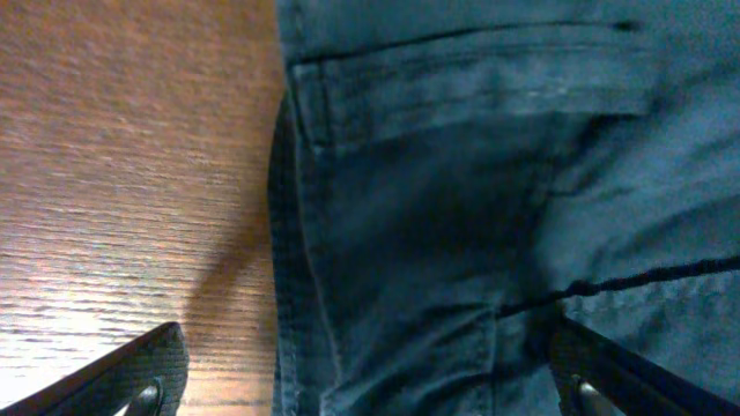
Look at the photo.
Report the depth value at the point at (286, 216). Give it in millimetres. 99 mm
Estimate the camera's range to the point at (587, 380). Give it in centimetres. 8.0 cm
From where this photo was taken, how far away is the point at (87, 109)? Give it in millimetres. 90 mm
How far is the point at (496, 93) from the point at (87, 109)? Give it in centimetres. 10.1 cm
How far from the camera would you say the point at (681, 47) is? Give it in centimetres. 10.4 cm
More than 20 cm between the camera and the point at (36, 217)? no
